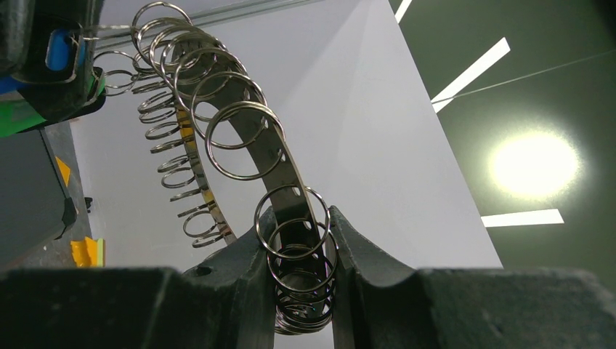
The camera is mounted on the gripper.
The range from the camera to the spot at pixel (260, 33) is 88.6 cm.
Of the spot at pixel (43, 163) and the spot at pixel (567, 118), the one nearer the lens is the spot at pixel (43, 163).
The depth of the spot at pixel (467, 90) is 212.2 cm.
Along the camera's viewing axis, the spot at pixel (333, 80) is 87.6 cm out.
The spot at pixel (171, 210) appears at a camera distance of 76.9 cm.
